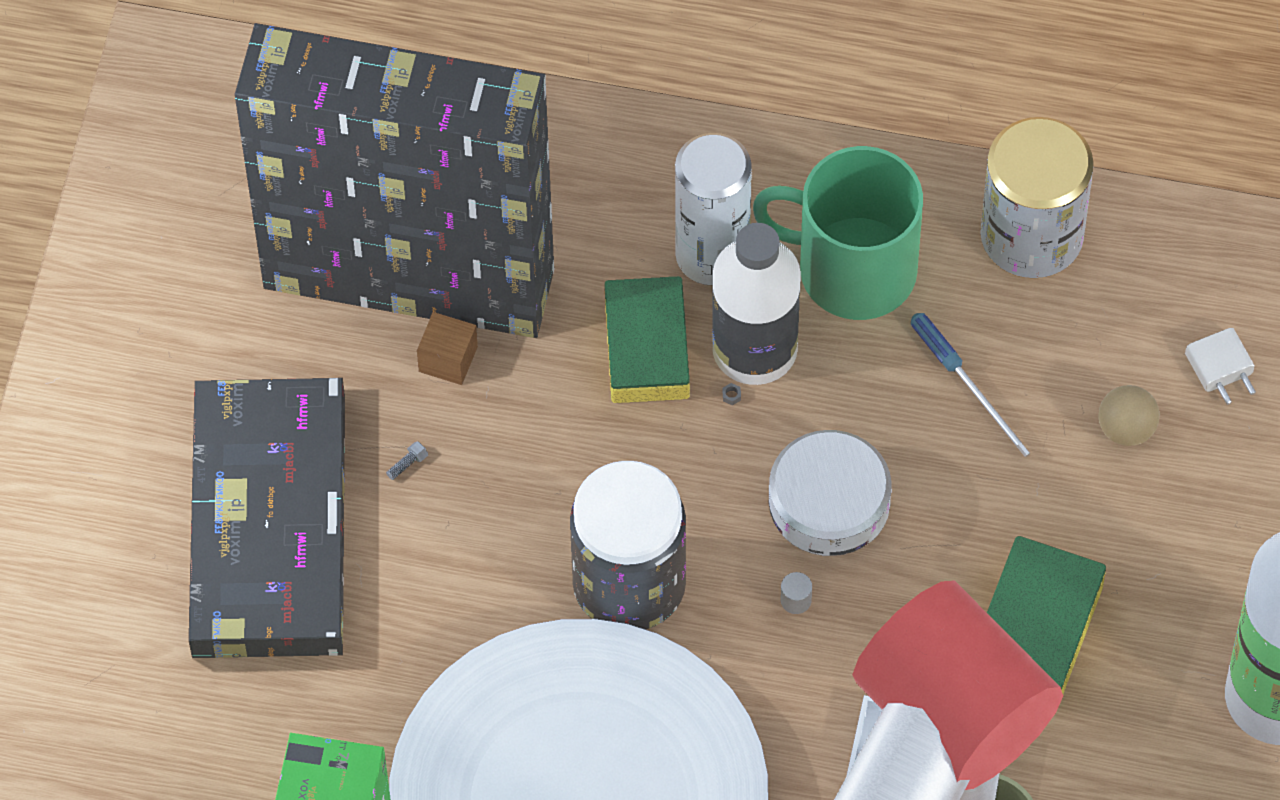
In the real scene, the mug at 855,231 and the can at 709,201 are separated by 0.5 ft, point to point.
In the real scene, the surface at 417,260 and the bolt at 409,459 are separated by 0.5 ft, point to point.
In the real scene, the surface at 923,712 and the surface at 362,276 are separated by 2.8 ft, point to point.
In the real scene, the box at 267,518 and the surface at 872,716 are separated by 1.4 ft, point to point.
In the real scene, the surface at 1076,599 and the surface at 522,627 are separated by 1.2 ft, point to point.
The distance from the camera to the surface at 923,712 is 9.8 ft.
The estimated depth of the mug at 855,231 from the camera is 12.4 ft.
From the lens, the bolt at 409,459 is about 12.1 ft away.
